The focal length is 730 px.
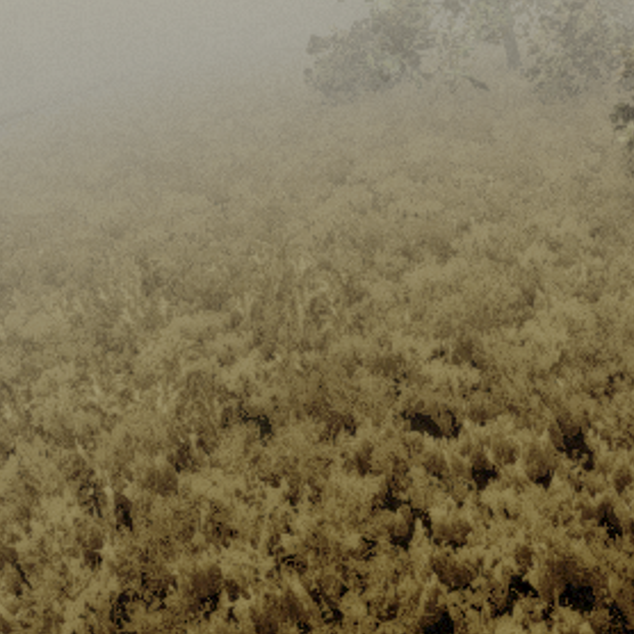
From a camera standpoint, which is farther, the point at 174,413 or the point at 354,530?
the point at 174,413

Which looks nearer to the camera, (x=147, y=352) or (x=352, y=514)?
(x=352, y=514)

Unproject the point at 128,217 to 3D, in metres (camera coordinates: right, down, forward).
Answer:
(-3.67, -2.02, 14.45)

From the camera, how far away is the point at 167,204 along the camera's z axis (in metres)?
14.4

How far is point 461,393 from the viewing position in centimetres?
682

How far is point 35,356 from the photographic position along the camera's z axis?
8.60 m

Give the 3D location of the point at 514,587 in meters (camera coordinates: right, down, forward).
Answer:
(1.31, 1.74, 5.00)

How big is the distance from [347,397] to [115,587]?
2.89m

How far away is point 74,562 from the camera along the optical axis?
558 cm

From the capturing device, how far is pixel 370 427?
639cm

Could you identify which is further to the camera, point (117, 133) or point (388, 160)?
point (117, 133)

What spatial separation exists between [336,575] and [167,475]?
221 cm

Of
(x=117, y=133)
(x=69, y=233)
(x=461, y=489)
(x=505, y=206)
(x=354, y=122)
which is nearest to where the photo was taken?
(x=461, y=489)

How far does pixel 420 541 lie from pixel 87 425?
402cm

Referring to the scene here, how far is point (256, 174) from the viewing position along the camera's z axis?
16558 mm

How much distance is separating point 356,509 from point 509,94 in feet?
54.7

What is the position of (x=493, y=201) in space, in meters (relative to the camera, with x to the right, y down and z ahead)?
(2.88, -1.90, 11.53)

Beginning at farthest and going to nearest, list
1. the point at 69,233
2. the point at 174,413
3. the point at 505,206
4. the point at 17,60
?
the point at 17,60
the point at 69,233
the point at 505,206
the point at 174,413

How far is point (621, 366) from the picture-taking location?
6096 mm

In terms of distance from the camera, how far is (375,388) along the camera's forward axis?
655 centimetres

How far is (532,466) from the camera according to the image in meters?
5.71

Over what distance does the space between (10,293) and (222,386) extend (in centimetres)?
604

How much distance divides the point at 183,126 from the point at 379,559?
2313 cm
